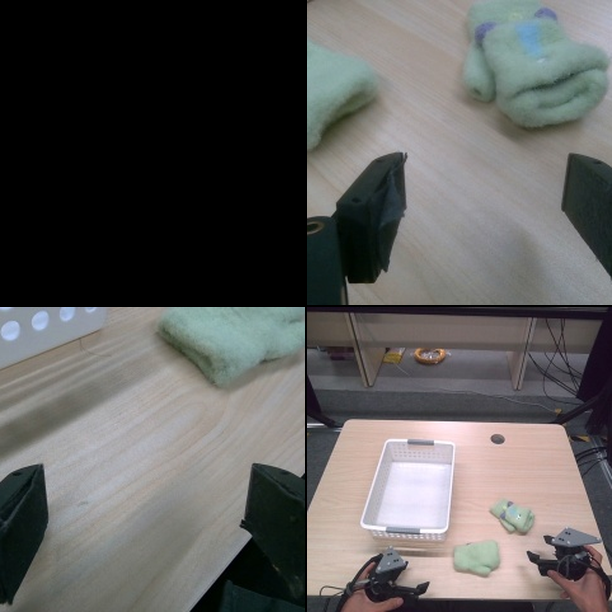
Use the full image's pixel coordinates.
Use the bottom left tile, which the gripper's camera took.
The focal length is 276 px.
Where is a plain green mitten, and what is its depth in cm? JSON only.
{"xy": [238, 337], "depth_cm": 16.0}
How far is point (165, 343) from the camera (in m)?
0.169
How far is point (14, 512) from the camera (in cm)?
6.4
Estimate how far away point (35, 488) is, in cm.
7.6
